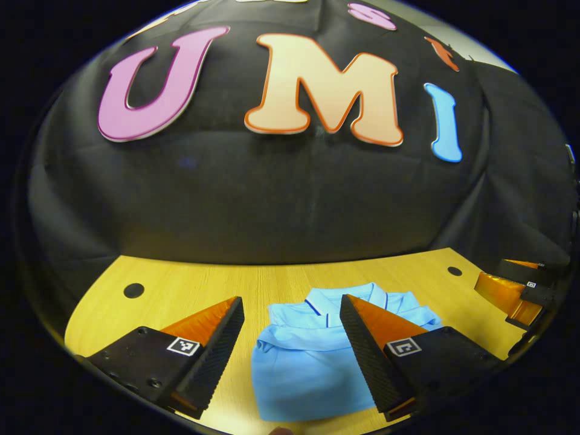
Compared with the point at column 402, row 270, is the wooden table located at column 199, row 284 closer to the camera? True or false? true
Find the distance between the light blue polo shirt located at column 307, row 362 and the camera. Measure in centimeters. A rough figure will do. 18
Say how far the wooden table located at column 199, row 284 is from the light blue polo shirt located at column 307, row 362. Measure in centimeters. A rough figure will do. 26
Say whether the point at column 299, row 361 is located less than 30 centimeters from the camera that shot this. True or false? true
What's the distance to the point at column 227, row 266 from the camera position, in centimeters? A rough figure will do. 40
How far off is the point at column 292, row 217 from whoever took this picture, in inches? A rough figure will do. 15
